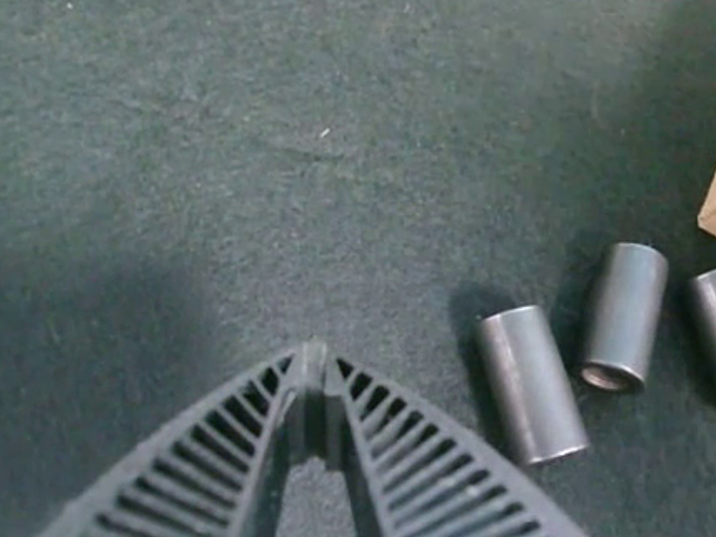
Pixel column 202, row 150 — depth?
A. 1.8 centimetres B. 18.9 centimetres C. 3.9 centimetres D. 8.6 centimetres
B.

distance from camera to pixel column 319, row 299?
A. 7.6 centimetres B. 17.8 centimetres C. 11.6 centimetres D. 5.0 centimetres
B.

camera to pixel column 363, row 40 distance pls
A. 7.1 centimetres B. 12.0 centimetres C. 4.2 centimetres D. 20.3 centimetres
D.

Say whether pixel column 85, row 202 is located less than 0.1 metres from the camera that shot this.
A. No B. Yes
A.

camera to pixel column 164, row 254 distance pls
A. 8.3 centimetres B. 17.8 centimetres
B.

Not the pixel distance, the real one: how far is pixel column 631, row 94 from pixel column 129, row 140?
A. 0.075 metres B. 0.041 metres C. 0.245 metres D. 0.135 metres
D.

